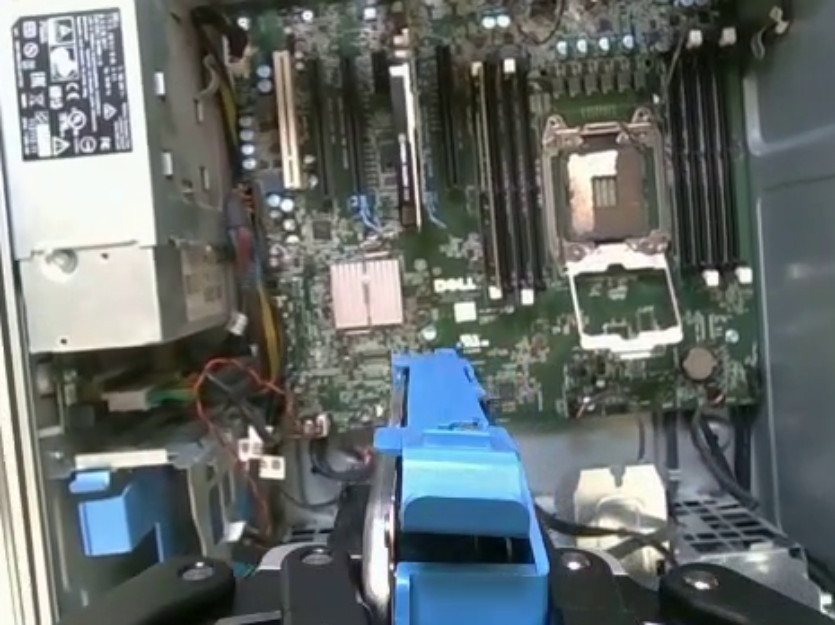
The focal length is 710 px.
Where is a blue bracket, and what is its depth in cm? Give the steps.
Position in the image: (471, 620)
Edges: (398, 530), (536, 519)
Span in pixels = √((536 − 398)² + (530 − 519)²) = 138 px
Actual span ≈ 2.1 cm
Depth = focal length × actual span ÷ span in pixels = 710 × 2.1 ÷ 138 = 10.8 cm
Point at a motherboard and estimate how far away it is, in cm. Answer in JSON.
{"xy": [494, 155], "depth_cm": 45.6}
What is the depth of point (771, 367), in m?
0.452
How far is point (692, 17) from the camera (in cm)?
45.0
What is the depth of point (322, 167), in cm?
45.7
